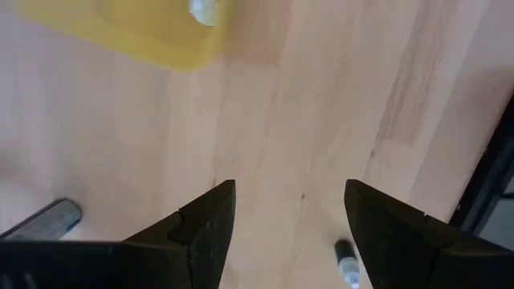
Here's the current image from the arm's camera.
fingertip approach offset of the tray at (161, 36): 14.3 centimeters
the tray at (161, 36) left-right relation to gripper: left
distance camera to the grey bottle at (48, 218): 25.0 centimeters
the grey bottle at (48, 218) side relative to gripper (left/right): left
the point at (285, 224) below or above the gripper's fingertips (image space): below
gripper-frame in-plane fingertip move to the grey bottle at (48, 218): 21.6 centimeters left; 9.5 centimeters down
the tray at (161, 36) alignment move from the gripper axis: 9.5 centimeters left; 6.9 centimeters up
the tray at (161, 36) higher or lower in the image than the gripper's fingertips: higher
